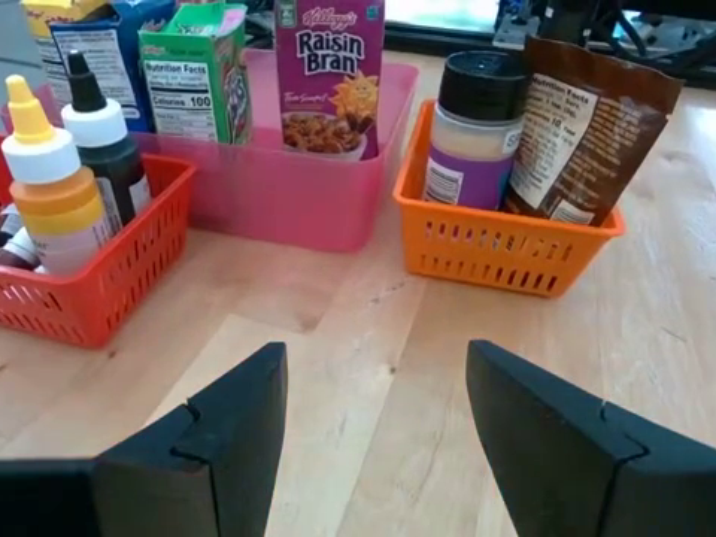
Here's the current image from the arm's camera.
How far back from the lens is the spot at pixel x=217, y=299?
26.7 centimetres
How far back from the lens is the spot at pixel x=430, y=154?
26.6 centimetres
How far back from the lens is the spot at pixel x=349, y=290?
28.0 centimetres
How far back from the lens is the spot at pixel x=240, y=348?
24.0 centimetres
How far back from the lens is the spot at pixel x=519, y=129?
26.0 centimetres
